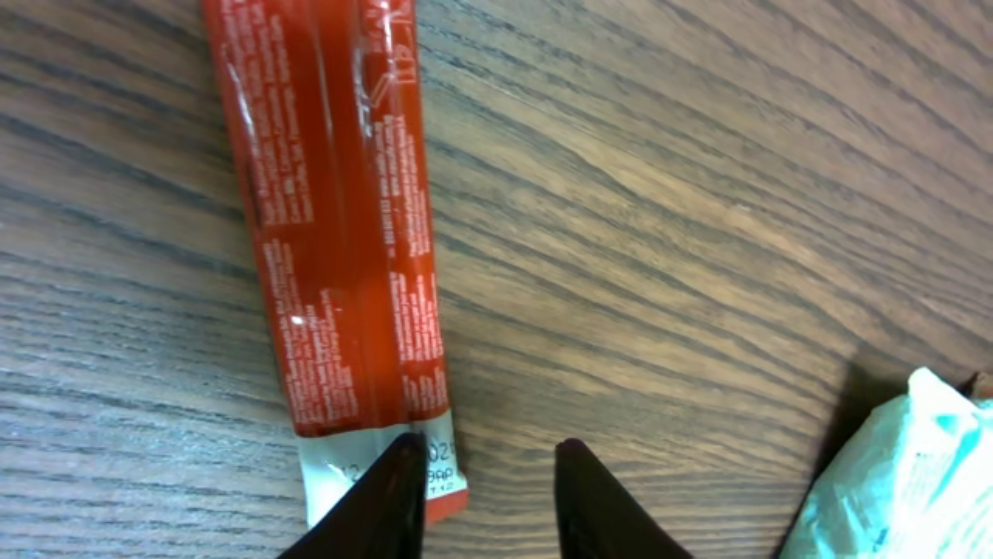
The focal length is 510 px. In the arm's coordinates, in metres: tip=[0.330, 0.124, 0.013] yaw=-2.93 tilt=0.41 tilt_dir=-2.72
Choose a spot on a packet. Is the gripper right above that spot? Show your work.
Packet: at (315, 59)
Where the gripper would land: (458, 407)
Gap right in the image ≈ -0.023 m
Gap up in the image ≈ 0.070 m
Image right, in the arm's axes = (cos(yaw), sin(yaw)) = (cos(-2.93), sin(-2.93)) = (-0.978, -0.210)
Image up, in the arm's axes = (-sin(yaw), cos(yaw)) = (0.210, -0.978)
Move = gap right × image right + gap up × image up = -0.023 × (-0.978, -0.210) + 0.070 × (0.210, -0.978) = (0.037, -0.064) m
Goal = tip + move = (0.330, 0.124) + (0.037, -0.064) = (0.367, 0.060) m
Distance to move = √(0.037² + (-0.064)²) = 0.074 m
Lined up (within 0.02 m)? 0.074 ≥ 0.02, so no
